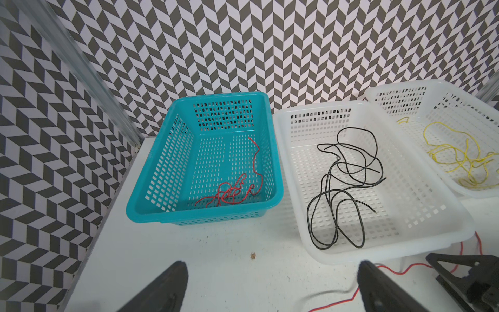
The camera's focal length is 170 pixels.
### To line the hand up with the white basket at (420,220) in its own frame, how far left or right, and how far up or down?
right by 29.7 cm; down by 14.5 cm

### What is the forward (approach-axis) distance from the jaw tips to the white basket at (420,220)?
19.6 cm

